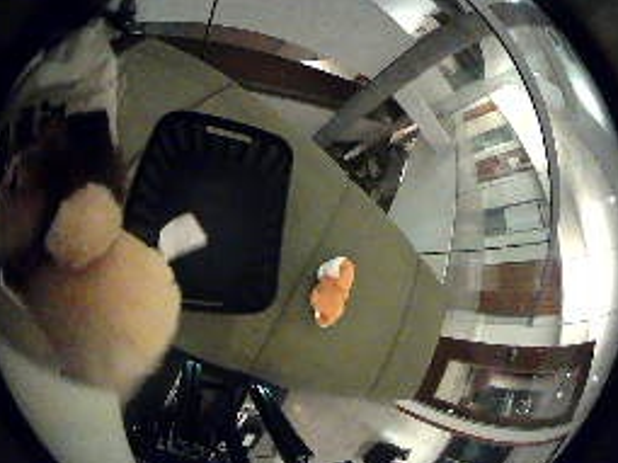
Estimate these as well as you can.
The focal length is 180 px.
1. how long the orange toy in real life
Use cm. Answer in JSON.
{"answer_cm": 21.5}
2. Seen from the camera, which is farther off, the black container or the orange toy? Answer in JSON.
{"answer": "orange toy"}
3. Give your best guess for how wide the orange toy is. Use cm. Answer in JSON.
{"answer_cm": 10.4}
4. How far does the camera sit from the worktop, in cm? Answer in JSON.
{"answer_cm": 68.5}
